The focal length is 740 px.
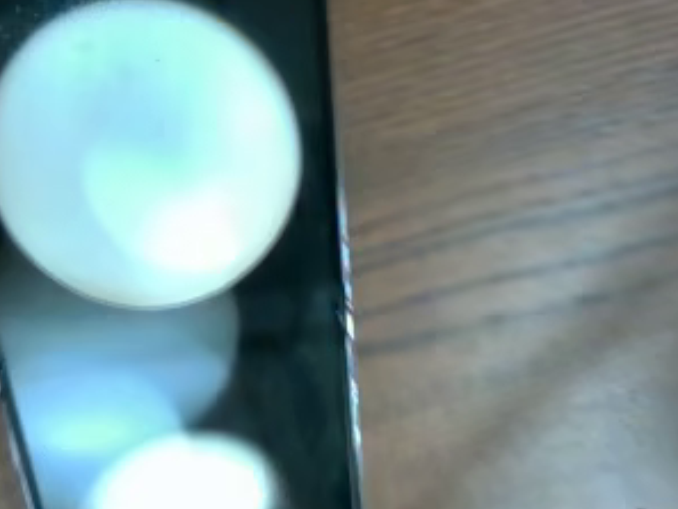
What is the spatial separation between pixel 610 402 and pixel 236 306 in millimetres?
101

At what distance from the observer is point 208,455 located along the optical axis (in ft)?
0.53

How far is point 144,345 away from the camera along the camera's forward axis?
0.15m

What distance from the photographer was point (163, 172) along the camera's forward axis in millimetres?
141

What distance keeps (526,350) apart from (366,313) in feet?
0.14

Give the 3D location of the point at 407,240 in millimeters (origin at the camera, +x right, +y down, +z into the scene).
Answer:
(15, -3, 165)

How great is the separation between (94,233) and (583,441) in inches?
5.21

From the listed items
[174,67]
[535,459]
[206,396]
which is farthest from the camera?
[535,459]

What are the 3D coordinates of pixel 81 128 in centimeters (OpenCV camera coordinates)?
(-4.8, -2.3, 13.5)

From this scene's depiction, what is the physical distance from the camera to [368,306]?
0.547ft

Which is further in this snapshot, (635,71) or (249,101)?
(635,71)

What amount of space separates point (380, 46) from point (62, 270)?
0.08m

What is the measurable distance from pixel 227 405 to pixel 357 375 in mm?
31

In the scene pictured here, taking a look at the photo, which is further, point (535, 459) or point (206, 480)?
point (535, 459)

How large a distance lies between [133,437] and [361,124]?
8.2 centimetres

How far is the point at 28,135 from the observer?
133mm

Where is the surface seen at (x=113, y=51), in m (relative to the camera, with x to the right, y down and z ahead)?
(-0.041, -0.037, 0.133)

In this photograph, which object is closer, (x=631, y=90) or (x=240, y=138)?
(x=240, y=138)

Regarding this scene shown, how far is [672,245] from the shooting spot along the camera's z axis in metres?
0.18

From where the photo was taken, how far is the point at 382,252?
6.46 inches

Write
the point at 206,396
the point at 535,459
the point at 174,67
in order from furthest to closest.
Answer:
1. the point at 535,459
2. the point at 206,396
3. the point at 174,67

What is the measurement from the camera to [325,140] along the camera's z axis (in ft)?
0.49

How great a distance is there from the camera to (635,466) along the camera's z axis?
200mm
